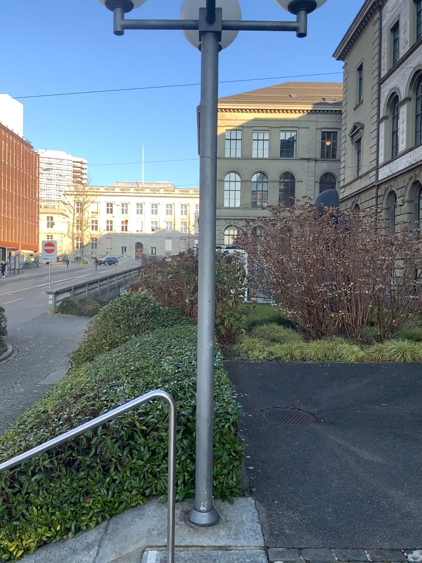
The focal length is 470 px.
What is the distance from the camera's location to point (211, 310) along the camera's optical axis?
301 cm

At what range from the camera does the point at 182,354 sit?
4.99 meters

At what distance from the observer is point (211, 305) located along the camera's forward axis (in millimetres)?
3012

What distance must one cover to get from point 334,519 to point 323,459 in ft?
3.29

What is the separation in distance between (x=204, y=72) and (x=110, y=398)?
271cm

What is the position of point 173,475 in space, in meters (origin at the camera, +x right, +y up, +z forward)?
(-0.26, -1.43, 3.35)

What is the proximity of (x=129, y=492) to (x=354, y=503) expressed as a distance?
158 cm

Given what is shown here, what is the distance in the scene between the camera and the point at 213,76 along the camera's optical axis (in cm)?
294

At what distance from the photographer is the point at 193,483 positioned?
122 inches

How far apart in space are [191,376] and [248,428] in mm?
1015

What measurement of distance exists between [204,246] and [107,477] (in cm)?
184

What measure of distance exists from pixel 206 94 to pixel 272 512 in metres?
2.77

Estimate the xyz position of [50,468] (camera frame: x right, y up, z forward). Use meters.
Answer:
(-1.20, -1.45, 3.51)

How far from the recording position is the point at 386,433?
4.68 meters

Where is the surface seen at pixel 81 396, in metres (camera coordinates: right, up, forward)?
(-1.16, -1.09, 4.22)

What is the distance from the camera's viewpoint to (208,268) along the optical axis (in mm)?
2973

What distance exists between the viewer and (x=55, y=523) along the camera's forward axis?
3.33 metres

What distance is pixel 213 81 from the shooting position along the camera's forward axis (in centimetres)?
292
